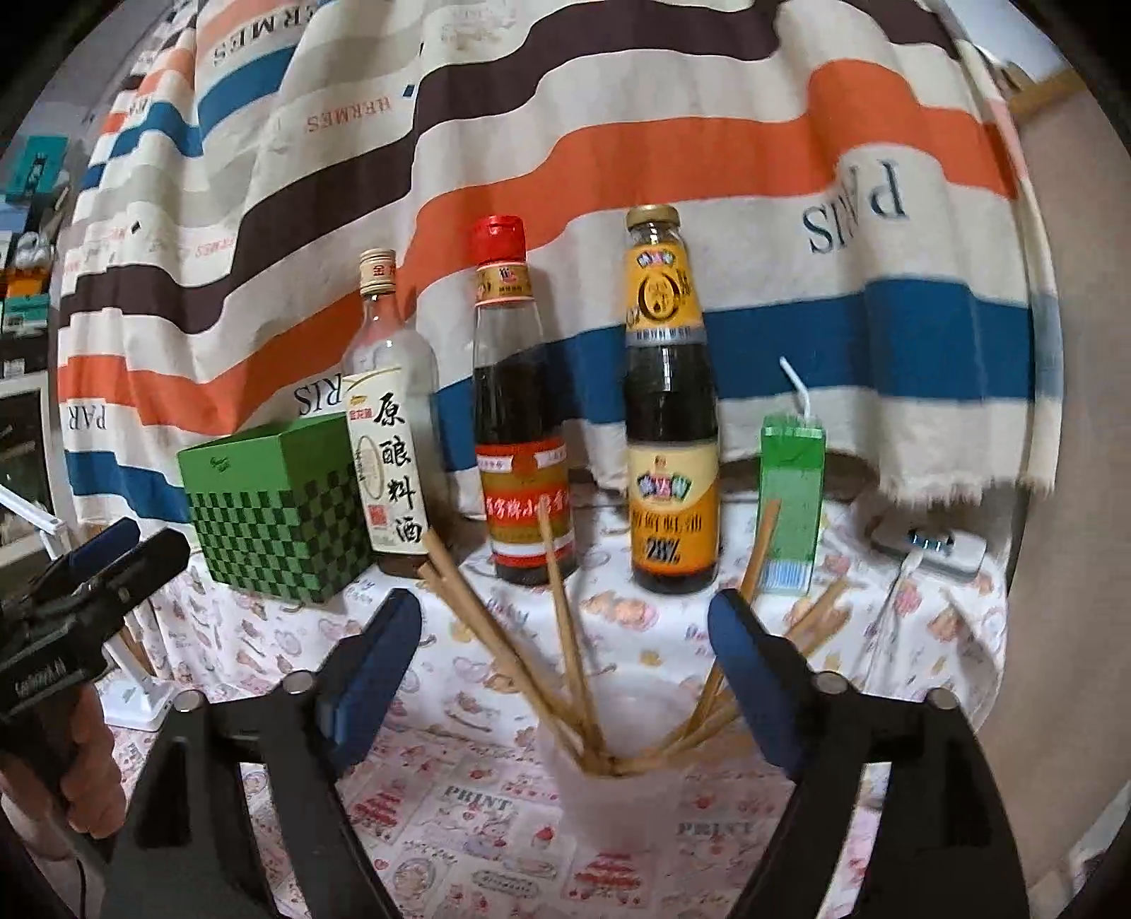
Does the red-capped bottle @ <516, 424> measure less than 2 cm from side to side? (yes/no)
no
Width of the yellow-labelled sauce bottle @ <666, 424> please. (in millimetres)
about 56 mm
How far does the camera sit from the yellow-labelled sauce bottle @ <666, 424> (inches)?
about 9.5 in
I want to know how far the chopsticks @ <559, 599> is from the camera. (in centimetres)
about 24.3 cm
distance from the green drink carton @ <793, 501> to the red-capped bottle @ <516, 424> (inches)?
about 7.1 in
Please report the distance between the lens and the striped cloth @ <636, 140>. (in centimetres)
about 22.0 cm
